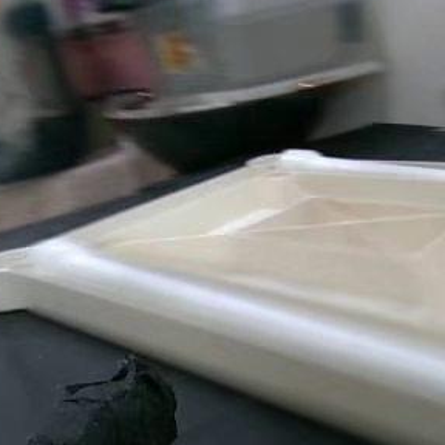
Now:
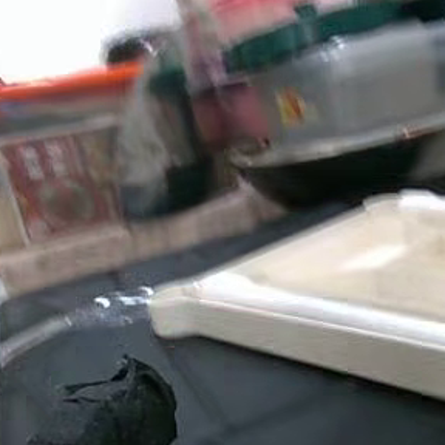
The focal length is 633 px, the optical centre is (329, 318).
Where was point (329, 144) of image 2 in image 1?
[217, 96]
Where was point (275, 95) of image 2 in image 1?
[155, 37]
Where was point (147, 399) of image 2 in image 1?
on the gripper
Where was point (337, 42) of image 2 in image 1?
out of view
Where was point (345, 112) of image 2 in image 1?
[232, 58]
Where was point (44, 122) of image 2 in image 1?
out of view
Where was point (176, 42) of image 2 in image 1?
out of view
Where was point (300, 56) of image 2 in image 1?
out of view
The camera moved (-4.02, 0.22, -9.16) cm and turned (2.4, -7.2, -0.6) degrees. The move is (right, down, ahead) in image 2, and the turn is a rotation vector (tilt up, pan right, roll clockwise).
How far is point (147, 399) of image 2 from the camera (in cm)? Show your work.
In image 1: it moves with the camera, so can't triangulate
Estimated depth ≈ 9.5 cm
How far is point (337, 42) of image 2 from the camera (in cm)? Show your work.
In image 1: out of view, so can't triangulate
Estimated depth ≈ 90.1 cm
